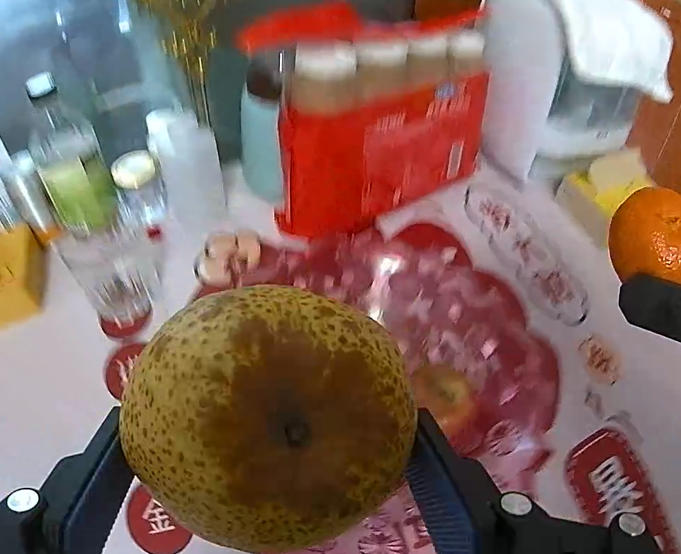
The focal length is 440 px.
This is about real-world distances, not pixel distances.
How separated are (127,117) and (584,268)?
58.5 centimetres

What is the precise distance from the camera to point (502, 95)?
49.9 cm

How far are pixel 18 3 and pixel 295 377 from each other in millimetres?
508

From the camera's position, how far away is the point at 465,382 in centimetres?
30.0

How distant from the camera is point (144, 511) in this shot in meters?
0.27

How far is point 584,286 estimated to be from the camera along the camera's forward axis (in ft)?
1.50

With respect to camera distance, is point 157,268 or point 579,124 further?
point 579,124

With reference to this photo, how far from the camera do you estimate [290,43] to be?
32.5cm

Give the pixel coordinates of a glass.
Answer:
(118, 269)

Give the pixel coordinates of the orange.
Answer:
(658, 237)

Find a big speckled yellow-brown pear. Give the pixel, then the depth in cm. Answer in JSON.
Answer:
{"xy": [267, 418], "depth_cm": 7.2}

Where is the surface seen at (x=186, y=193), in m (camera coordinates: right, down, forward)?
(-0.160, -0.090, 0.433)

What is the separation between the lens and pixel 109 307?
0.38 metres

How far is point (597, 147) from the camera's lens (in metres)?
0.49

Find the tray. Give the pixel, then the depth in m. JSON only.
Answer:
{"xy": [501, 318], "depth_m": 0.338}

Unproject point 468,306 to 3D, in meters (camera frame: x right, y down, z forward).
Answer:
(0.109, 0.024, 0.358)

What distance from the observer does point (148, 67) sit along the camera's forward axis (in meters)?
0.44

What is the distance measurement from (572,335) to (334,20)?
1.257 ft

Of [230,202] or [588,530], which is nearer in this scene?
[588,530]

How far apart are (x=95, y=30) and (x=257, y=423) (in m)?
0.50

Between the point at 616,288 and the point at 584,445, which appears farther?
the point at 616,288
